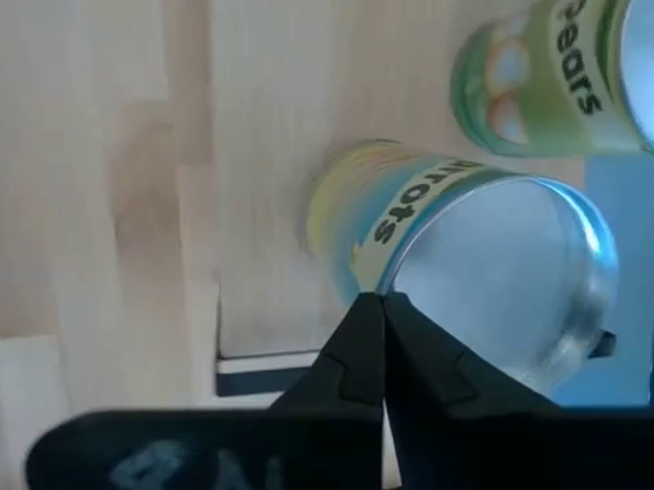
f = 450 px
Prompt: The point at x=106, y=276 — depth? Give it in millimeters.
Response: About 339 mm.

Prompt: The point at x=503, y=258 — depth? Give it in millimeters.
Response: About 137 mm.

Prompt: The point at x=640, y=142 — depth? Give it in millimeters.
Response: About 137 mm.

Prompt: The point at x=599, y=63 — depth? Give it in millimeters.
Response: About 133 mm.

